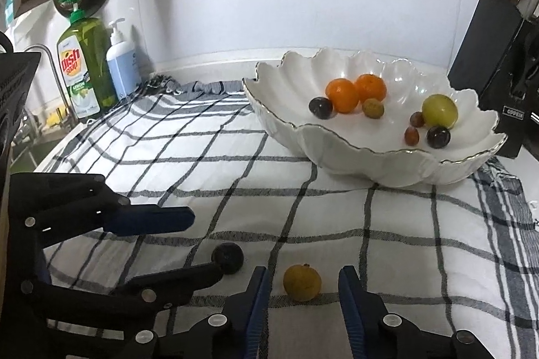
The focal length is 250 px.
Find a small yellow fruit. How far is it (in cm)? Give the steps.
Pixel: (301, 282)
Endpoints: (291, 265), (312, 299)
Size in pixels = √((312 − 291)² + (299 − 265)²) = 40 px
True size ≈ 2.4 cm
Depth = focal length × true size ÷ size in pixels = 250 × 2.4 ÷ 40 = 15.0 cm
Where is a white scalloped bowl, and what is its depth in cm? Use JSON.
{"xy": [382, 161], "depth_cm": 15.9}
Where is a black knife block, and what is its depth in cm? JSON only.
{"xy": [504, 88], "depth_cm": 21.3}
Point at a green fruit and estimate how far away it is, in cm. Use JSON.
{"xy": [439, 110], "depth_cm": 25.1}
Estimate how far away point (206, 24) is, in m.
0.340
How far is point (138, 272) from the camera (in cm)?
15.5
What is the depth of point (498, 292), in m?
0.143
